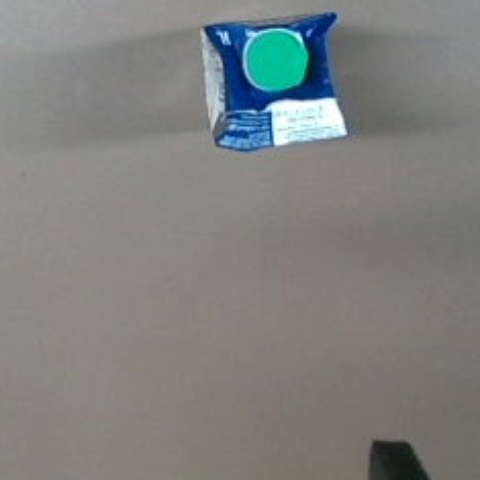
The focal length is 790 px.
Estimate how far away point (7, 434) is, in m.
0.67
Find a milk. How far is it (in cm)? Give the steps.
Position in the image: (270, 84)
Edges: (267, 22), (279, 146)
Apparent span = sqrt((279 - 267)^2 + (146 - 22)^2) = 125 px
Actual span ≈ 6.5 cm
Depth = focal length * actual span / apparent span = 790 * 6.5 / 125 = 41.1 cm
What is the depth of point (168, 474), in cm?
67.6
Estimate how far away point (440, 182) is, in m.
0.63
